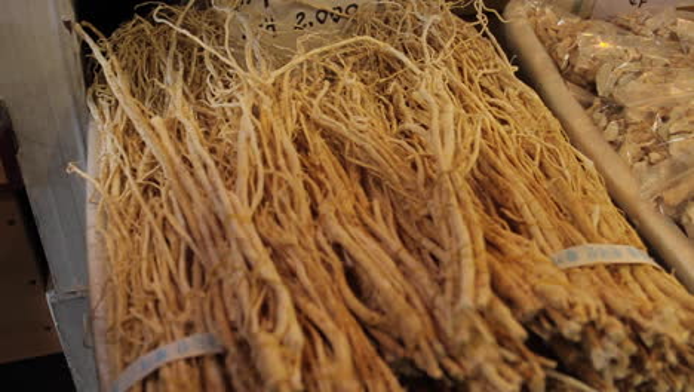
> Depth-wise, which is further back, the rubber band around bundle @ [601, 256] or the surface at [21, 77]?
the surface at [21, 77]
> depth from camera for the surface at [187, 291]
73.0cm
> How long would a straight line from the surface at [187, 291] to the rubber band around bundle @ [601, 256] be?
30.0cm
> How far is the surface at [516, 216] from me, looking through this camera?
77.8cm
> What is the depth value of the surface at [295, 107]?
86.1cm
